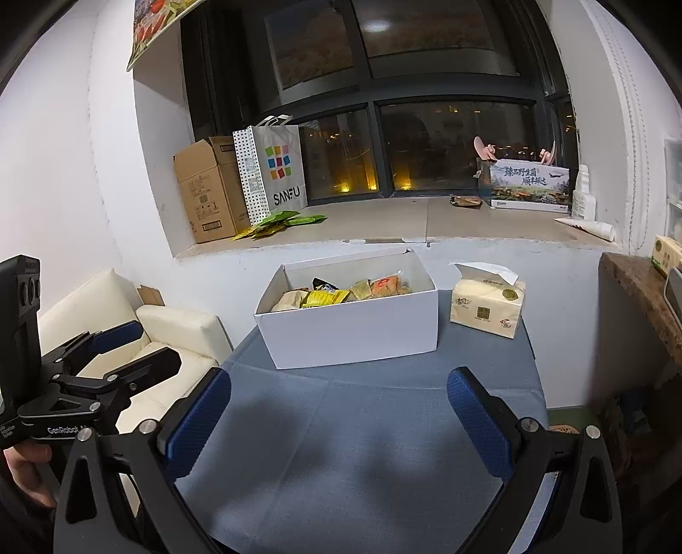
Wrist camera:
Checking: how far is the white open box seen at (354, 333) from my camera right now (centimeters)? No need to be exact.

40 centimeters

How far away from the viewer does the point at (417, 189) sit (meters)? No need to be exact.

0.99 meters

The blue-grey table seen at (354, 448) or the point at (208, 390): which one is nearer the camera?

the point at (208, 390)

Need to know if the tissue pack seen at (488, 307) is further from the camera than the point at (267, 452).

yes

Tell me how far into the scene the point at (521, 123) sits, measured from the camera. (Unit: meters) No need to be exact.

0.67 meters

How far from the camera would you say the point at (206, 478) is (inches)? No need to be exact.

10 inches

